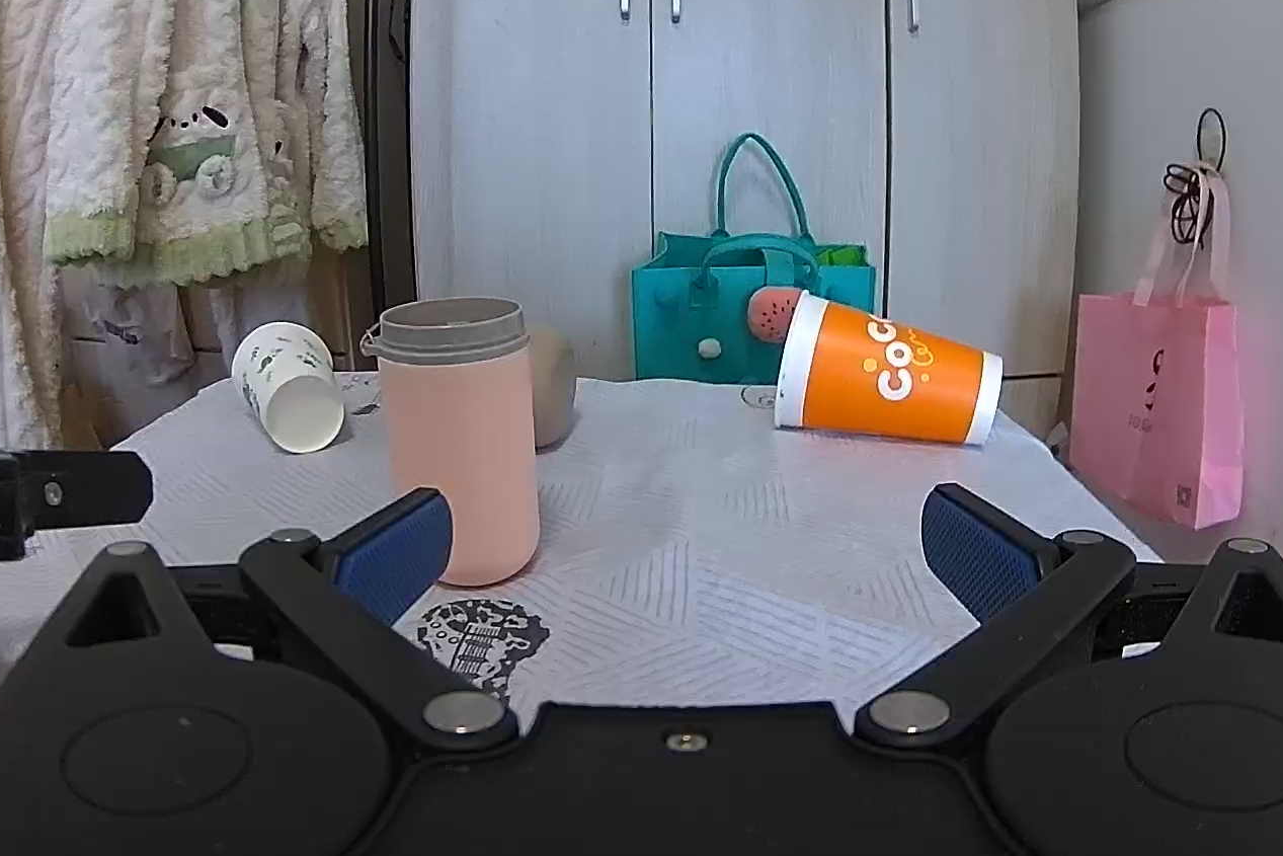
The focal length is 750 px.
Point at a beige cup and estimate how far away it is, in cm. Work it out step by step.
Pixel: (553, 400)
Endpoints: (550, 327), (558, 444)
Span in the image = sqrt((558 - 550)**2 + (444 - 327)**2) = 117 px
Physical span ~ 7.0 cm
Distance from the camera = focal length * physical span / span in the image = 750 * 7.0 / 117 = 44.9 cm
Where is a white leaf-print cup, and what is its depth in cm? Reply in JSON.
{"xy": [290, 400], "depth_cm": 40.2}
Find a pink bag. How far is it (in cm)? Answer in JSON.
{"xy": [1158, 408], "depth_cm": 78.6}
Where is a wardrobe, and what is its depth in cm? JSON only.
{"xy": [748, 28], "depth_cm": 101.2}
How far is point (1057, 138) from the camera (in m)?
1.08
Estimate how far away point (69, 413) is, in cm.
114.1
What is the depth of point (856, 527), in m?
0.35
